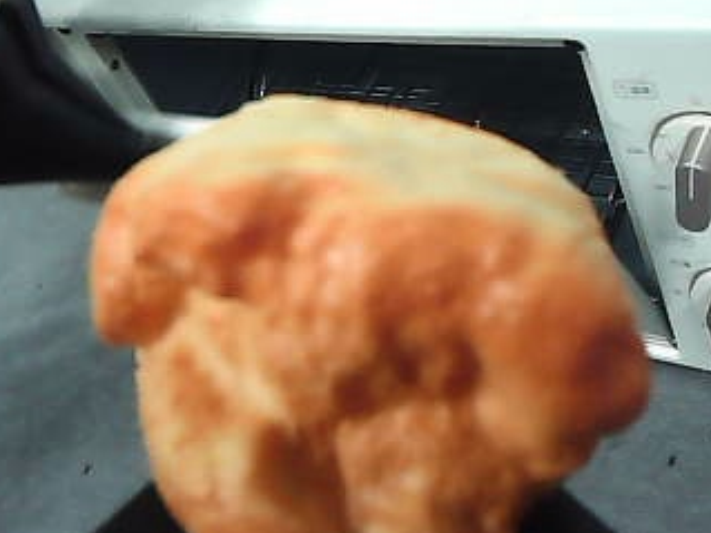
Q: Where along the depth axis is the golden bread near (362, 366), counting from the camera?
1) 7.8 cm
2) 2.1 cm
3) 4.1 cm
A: 1) 7.8 cm
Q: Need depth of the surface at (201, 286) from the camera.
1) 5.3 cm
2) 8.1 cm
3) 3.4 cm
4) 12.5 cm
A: 2) 8.1 cm
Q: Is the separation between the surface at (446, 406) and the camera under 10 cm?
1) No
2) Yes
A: 2) Yes
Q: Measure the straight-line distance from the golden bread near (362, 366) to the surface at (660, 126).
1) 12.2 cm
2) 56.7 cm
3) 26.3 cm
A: 3) 26.3 cm
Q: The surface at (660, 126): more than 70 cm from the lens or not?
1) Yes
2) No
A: 2) No
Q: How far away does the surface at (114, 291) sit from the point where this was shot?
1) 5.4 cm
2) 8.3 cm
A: 2) 8.3 cm
